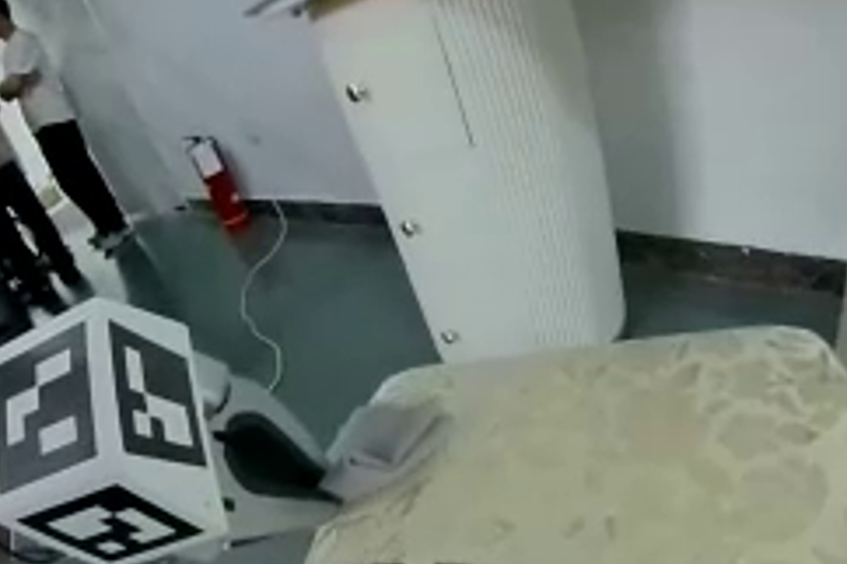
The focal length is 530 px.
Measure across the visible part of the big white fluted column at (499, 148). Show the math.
Actual size: about 34.7 cm
Opposite edges: (376, 180), (594, 125)
Size in pixels = sqrt((594 - 376)^2 + (180 - 125)^2) = 225 px
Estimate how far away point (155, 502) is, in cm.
16.4
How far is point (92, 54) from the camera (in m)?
2.87
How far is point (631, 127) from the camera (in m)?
1.00
